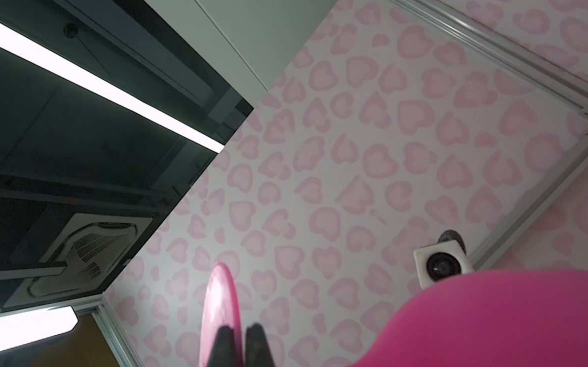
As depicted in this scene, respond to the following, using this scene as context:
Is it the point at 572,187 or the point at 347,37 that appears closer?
the point at 572,187

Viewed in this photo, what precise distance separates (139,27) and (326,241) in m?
2.117

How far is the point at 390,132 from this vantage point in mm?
764

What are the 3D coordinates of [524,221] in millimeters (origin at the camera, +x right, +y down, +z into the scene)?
(390, 57, 671)

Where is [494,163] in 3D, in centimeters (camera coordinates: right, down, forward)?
(36.9, -4.0, 71.4)

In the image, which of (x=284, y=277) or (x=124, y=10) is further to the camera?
(x=124, y=10)

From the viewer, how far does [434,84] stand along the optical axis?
75.3cm

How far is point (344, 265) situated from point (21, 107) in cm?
251.8

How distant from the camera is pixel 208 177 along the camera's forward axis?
85.2cm

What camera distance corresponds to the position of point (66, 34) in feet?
6.425

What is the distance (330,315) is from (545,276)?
0.647 m

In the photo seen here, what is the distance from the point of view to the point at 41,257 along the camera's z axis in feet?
7.441

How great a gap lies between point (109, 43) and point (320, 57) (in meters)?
2.118

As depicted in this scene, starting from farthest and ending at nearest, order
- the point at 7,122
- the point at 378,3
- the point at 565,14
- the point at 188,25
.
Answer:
1. the point at 7,122
2. the point at 188,25
3. the point at 378,3
4. the point at 565,14

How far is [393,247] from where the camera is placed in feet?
2.423

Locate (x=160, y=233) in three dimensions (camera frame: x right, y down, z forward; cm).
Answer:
(-36.1, 12.6, 86.1)

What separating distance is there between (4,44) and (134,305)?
1176 millimetres

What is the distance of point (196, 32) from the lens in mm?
1968

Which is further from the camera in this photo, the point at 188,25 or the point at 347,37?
the point at 188,25

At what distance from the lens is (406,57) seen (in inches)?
30.35

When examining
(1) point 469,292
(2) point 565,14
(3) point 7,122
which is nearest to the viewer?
(1) point 469,292

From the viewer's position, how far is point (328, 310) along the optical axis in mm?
752

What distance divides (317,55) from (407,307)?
2.484 ft
